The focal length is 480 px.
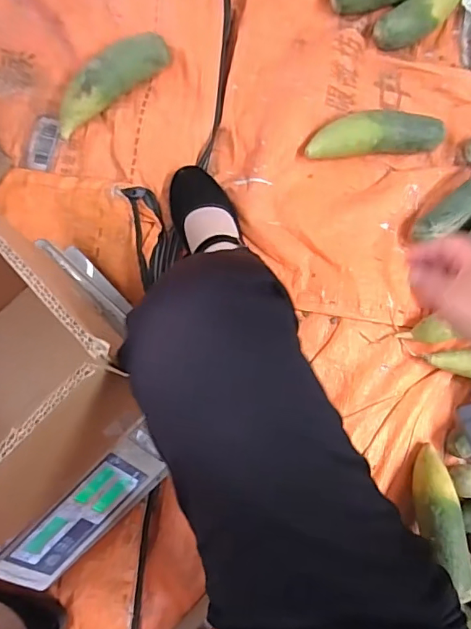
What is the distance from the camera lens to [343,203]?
2.446 ft

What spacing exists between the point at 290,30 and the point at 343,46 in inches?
3.36

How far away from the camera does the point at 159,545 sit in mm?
648

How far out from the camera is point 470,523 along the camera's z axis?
66.3cm

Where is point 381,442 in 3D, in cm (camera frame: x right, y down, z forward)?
(21.7, 19.2, 69.1)

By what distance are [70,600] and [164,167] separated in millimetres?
629

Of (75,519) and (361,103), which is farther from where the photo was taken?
(361,103)

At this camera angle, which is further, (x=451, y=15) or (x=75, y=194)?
(x=451, y=15)

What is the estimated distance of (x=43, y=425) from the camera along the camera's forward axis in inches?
11.24

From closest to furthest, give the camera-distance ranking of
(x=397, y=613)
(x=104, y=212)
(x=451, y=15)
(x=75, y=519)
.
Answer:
(x=397, y=613) → (x=75, y=519) → (x=104, y=212) → (x=451, y=15)

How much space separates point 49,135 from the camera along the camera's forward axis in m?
0.749

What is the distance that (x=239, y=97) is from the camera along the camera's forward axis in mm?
761

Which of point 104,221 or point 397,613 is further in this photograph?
point 104,221

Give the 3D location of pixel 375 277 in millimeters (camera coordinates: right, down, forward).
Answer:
(214, -54, 736)

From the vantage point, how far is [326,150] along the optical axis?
0.733 meters

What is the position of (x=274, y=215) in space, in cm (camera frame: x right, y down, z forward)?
(6.1, -14.5, 74.6)

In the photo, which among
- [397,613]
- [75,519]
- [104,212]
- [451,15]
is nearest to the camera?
[397,613]

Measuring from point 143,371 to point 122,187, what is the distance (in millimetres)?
476

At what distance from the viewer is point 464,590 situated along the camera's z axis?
0.563m

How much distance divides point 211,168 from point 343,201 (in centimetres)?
20.3

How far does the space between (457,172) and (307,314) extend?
335mm

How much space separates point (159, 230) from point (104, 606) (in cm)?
53.1

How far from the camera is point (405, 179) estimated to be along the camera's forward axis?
0.761 meters
